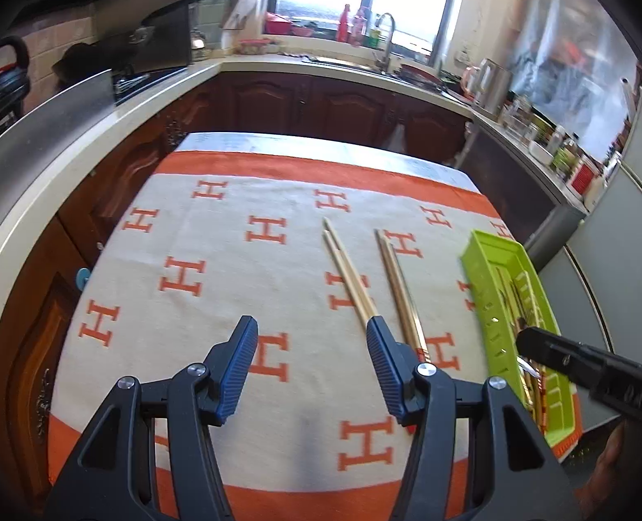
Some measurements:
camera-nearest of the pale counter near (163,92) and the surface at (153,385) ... the surface at (153,385)
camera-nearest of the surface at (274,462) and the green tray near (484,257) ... the surface at (274,462)
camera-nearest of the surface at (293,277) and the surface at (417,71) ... the surface at (293,277)
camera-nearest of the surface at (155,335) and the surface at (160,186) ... the surface at (155,335)
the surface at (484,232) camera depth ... 29.8 cm
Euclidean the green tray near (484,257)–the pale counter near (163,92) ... 64.2 cm
